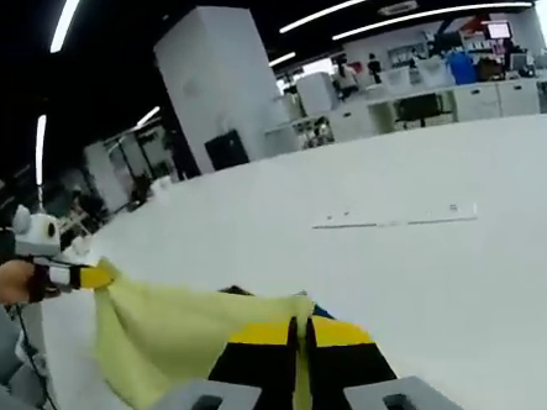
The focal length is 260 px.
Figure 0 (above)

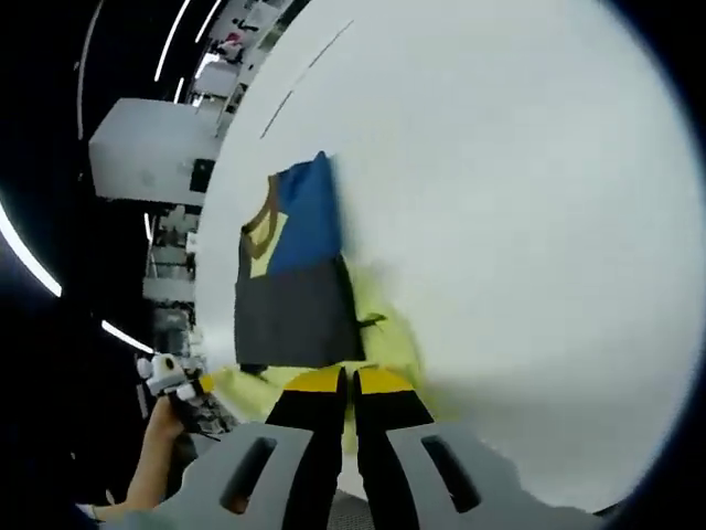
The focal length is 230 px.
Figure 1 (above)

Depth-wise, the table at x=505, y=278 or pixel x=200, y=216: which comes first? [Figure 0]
The table at x=505, y=278
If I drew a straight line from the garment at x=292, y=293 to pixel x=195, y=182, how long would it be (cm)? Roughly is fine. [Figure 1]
Approximately 282 centimetres
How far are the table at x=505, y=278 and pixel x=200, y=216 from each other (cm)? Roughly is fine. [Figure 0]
Approximately 79 centimetres
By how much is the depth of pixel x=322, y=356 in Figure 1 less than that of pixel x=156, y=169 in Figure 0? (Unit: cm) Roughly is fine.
544 centimetres
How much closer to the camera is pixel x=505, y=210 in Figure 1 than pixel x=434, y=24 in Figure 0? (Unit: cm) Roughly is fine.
385 centimetres
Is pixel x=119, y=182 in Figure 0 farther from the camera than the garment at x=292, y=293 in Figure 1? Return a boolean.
True
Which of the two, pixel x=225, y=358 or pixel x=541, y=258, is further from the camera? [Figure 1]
Pixel x=225, y=358
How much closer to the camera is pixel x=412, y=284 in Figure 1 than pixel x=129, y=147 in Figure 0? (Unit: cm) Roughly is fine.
539 centimetres
